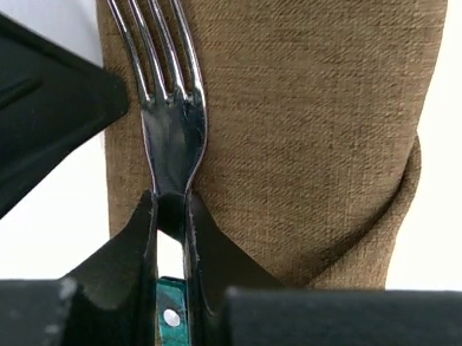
Question: Is the case at x=320, y=44 right of the gripper or left of it?
Answer: right

Question: Suppose you drive the end effector forward by 4 centimeters. Would you still come up short of the case at x=320, y=44? (yes/no)
Answer: no

Question: I want to know the distance between the gripper fingertips and the shiny fork at x=173, y=121.
Answer: 2.7 centimeters

